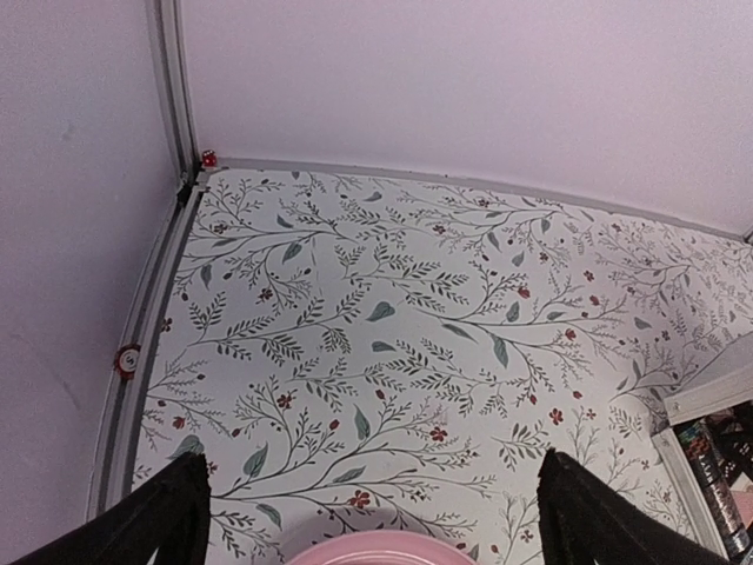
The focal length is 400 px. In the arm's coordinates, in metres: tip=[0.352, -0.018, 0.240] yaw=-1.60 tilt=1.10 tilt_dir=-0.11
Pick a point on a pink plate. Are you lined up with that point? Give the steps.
Pink plate: pixel (379, 549)
Spot straight below the gripper: (329, 518)
Offset right in the picture ≈ 0.037 m
Offset up in the picture ≈ -0.024 m
Picture right, in the arm's axes = (cos(yaw), sin(yaw)) = (cos(-1.60), sin(-1.60)) = (-0.029, -1.000)
Picture up, in the arm's axes = (-sin(yaw), cos(yaw)) = (1.000, -0.029)
Move = offset right * picture right + offset up * picture up = 0.037 * (-0.029, -1.000) + (-0.024) * (1.000, -0.029) = (-0.025, -0.036) m
Target = tip + move = (0.352, -0.018) + (-0.025, -0.036) = (0.327, -0.054) m
Length of the move = sqrt((-0.025)^2 + (-0.036)^2) = 0.044 m
Lined up (within 0.02 m)? 0.044 >= 0.02, so no
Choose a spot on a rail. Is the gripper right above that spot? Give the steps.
Rail: pixel (147, 324)
Spot straight below the gripper: (329, 518)
Offset right in the picture ≈ -0.197 m
Offset up in the picture ≈ 0.167 m
Picture right, in the arm's axes = (cos(yaw), sin(yaw)) = (cos(-1.60), sin(-1.60)) = (-0.029, -1.000)
Picture up, in the arm's axes = (-sin(yaw), cos(yaw)) = (1.000, -0.029)
Move = offset right * picture right + offset up * picture up = -0.197 * (-0.029, -1.000) + 0.167 * (1.000, -0.029) = (0.173, 0.192) m
Target = tip + move = (0.352, -0.018) + (0.173, 0.192) = (0.525, 0.174) m
Length of the move = sqrt(0.173^2 + 0.192^2) = 0.258 m
Lined up (within 0.02 m)? 0.258 >= 0.02, so no
